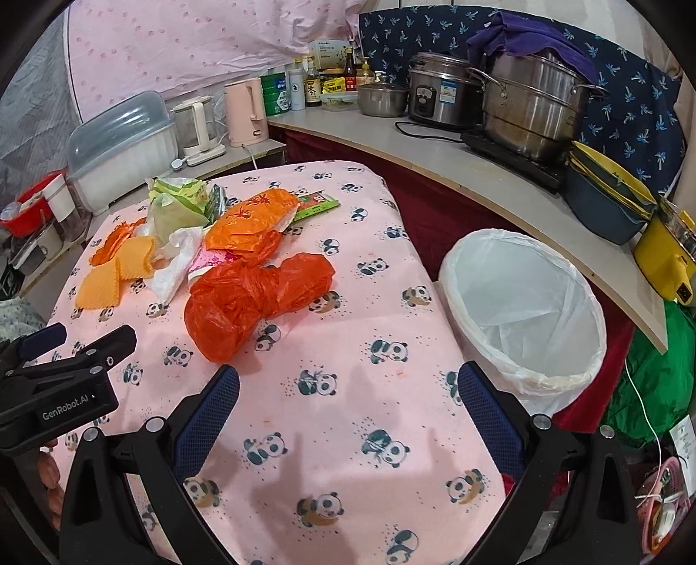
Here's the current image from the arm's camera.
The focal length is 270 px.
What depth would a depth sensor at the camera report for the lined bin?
approximately 40.2 centimeters
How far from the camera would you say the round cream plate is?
This photo doesn't show any round cream plate.
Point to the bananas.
I can't find the bananas in this picture.
